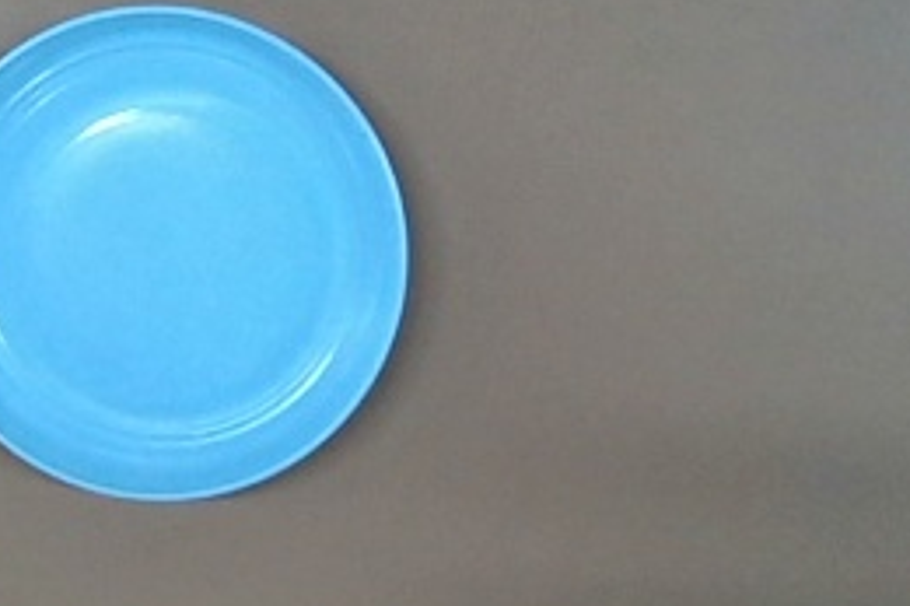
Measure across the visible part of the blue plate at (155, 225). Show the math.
Physical size ~ 19.8 cm
Edge pixels: (161, 8), (161, 499)
Size in the image = 499 - 8 = 491 px
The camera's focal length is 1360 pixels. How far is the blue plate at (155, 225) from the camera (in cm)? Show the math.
Distance from the camera = focal length * physical size / size in the image = 1360 * 19.8 / 491 = 54.8 cm
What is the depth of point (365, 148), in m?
0.537
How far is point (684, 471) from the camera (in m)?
0.571
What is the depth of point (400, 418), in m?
0.571
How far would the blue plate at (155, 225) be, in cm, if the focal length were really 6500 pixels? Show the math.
Distance from the camera = focal length * physical size / size in the image = 6500 * 19.8 / 491 = 262.1 cm
